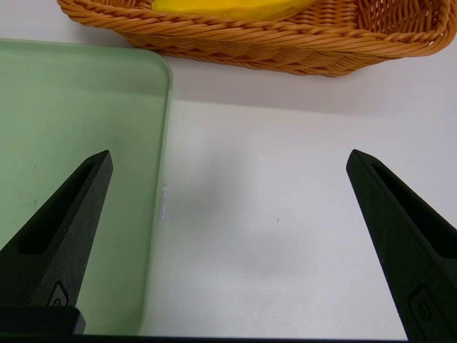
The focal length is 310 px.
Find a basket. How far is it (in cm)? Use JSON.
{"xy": [275, 43], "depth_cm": 21.8}
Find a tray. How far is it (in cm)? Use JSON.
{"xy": [14, 95], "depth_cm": 29.2}
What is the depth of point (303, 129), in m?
0.292
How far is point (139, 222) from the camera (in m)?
0.265
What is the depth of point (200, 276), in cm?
25.5
